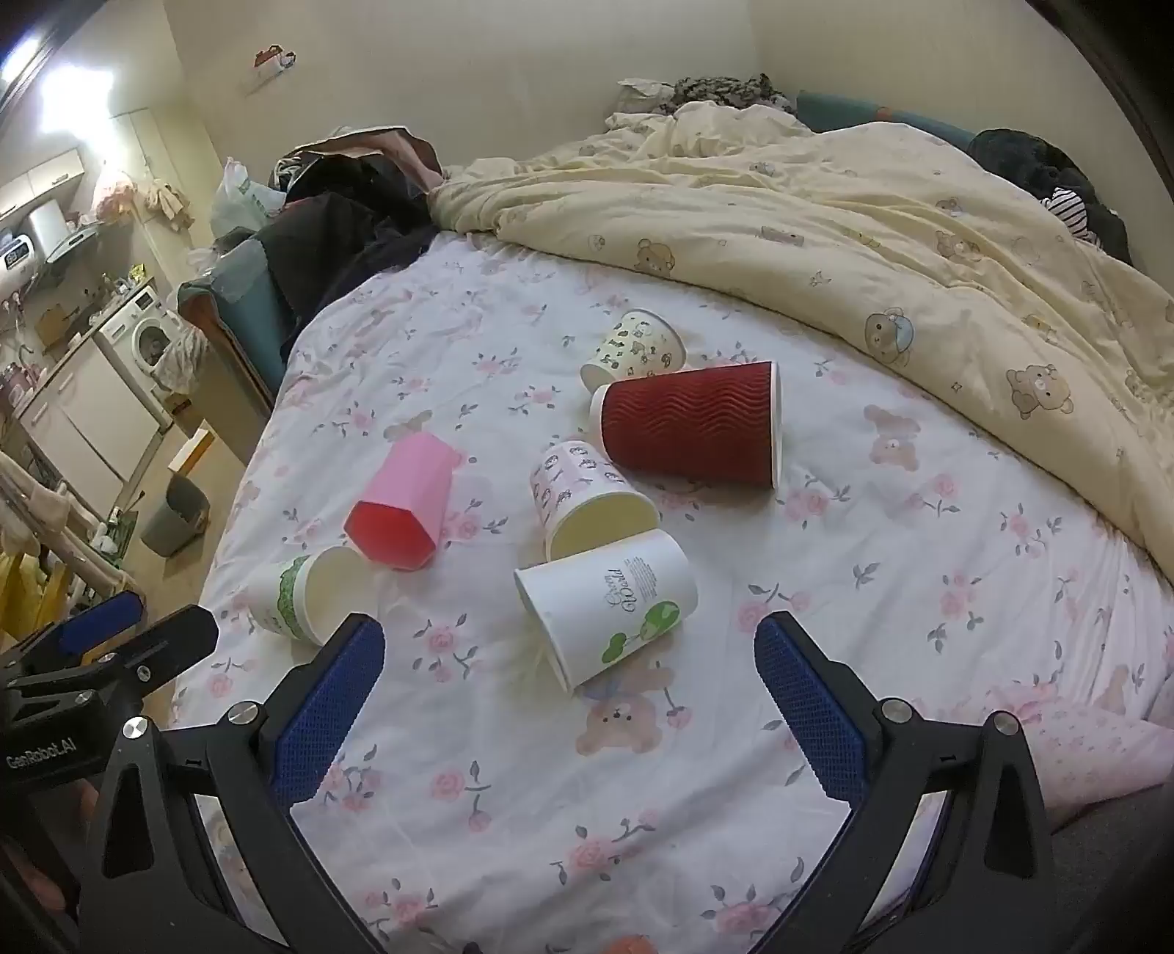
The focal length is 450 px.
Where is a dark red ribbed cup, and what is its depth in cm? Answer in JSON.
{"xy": [711, 425], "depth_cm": 26.6}
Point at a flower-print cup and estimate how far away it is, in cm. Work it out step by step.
Location: (605, 601)
Edge pixels: (591, 550), (636, 649)
Apparent span = sqrt((636 - 591)**2 + (649 - 550)**2) = 109 px
Actual span ~ 5.5 cm
Depth = focal length * actual span / apparent span = 450 * 5.5 / 109 = 22.7 cm
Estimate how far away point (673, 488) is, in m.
0.313
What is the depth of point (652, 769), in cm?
19.2
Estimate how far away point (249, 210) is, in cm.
78.3
